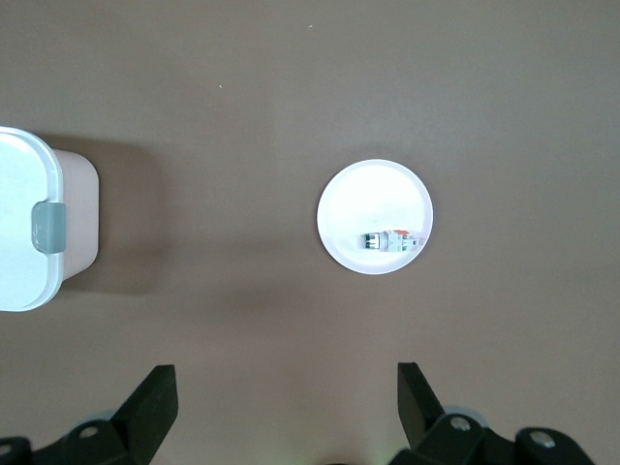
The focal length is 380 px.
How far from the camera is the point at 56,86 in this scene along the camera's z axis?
0.593 m

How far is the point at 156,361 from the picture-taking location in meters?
0.659

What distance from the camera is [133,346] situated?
0.656 m

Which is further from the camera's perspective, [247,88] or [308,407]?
[308,407]

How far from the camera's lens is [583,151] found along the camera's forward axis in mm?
593

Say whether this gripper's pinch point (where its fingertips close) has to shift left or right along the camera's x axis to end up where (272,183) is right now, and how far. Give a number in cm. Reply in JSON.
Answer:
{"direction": "left", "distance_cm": 5.3}

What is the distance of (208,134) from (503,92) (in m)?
0.469

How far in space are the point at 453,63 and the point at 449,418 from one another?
0.596m

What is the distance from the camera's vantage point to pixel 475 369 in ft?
2.135

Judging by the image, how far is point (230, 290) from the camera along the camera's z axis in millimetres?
638

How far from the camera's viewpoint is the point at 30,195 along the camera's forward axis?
465 millimetres

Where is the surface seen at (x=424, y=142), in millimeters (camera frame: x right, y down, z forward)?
(179, -145, 595)

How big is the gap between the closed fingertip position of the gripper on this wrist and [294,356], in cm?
51.3

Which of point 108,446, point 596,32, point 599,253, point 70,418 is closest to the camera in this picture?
point 108,446

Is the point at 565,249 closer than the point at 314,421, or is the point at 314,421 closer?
the point at 565,249

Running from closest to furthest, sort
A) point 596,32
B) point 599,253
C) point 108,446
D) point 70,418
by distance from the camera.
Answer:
point 108,446 → point 596,32 → point 599,253 → point 70,418

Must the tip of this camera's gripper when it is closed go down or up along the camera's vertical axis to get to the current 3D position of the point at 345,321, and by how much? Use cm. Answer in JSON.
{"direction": "down", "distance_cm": 8.9}

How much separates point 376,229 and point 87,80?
0.519 m

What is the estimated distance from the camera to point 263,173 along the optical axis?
60.8cm

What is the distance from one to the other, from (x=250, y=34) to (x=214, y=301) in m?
0.436

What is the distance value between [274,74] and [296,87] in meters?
0.040

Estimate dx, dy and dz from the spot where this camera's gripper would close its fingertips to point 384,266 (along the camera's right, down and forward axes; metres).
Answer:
(0.128, -0.006, 0.450)

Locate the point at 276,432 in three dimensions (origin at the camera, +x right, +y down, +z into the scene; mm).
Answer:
(-65, 360, 676)

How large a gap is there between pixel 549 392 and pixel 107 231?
815mm

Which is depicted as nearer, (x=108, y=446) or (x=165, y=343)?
(x=108, y=446)

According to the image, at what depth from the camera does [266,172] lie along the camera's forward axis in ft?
1.993

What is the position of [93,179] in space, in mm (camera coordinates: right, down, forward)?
(-345, -86, 587)
